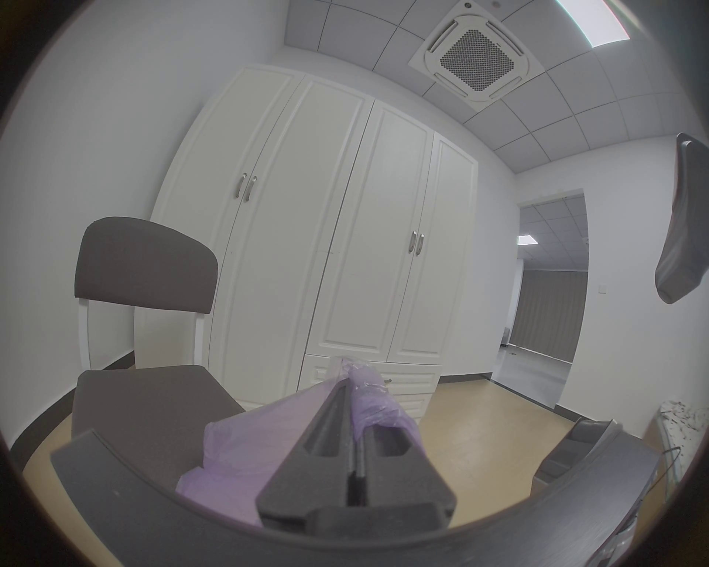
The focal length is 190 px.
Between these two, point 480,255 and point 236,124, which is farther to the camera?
point 480,255

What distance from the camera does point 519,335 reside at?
454.7cm

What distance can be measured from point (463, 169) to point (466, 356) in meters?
1.82

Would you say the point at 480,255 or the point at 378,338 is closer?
the point at 378,338

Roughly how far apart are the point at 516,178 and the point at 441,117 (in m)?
1.52

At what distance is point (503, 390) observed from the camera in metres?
1.70

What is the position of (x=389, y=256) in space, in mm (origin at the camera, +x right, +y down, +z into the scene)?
(159, -127, 864)

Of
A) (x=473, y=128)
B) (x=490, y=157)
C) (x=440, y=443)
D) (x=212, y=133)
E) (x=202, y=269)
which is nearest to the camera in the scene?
(x=202, y=269)

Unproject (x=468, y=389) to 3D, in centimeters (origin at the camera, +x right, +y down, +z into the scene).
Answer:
(119.9, 111.7, 167.3)

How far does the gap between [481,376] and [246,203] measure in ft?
9.38

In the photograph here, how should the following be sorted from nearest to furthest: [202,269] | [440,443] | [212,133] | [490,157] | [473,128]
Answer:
[202,269]
[212,133]
[440,443]
[473,128]
[490,157]

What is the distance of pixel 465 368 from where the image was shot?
6.142ft

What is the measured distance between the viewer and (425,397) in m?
1.00

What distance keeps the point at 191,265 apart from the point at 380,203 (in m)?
0.76

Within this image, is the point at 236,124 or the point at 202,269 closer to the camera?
the point at 202,269

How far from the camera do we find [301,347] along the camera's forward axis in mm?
768

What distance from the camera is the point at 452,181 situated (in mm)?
963

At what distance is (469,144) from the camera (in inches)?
68.61

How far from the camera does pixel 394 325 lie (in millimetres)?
898

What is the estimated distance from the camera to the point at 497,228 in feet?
6.29

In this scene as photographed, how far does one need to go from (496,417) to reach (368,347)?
1410 millimetres

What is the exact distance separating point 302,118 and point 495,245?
89.70 inches

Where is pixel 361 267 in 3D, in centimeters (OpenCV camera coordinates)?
(3.2, -7.4, 82.7)
